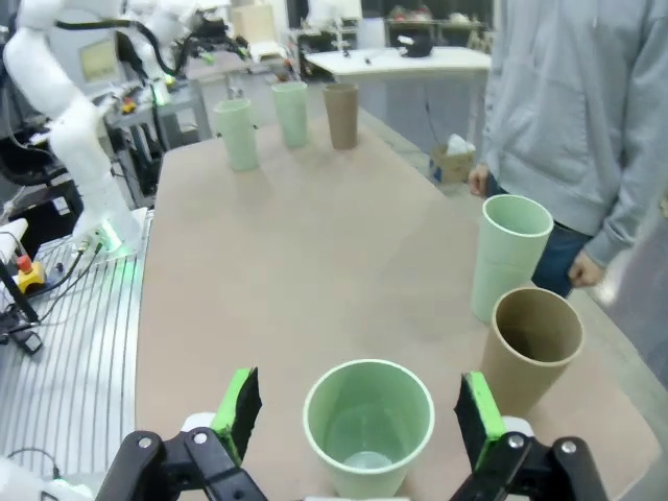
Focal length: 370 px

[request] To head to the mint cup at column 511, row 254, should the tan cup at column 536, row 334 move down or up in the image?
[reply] up
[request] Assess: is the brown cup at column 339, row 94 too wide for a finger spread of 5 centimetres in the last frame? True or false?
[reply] true
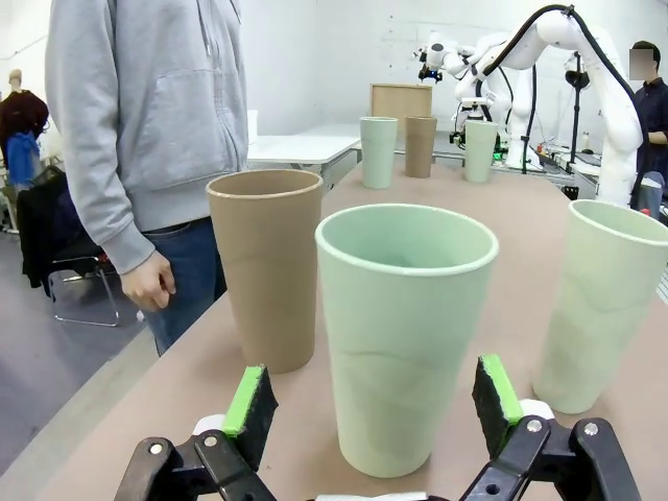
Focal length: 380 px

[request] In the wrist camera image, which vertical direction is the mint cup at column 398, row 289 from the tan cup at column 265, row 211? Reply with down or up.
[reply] down
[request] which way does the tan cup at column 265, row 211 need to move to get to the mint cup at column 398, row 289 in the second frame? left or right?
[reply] right
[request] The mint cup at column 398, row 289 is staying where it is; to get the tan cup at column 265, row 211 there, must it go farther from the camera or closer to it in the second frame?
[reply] closer
